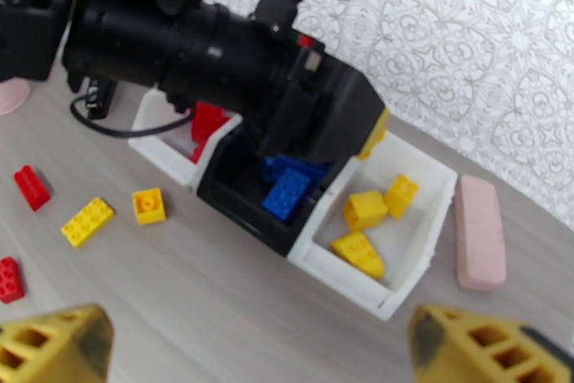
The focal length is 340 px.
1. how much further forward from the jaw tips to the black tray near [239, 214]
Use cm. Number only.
22.8
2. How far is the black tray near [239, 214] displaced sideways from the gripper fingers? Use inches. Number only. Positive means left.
1.1
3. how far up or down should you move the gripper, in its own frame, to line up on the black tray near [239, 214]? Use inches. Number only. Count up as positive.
-4.8
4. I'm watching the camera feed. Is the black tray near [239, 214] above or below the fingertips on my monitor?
above
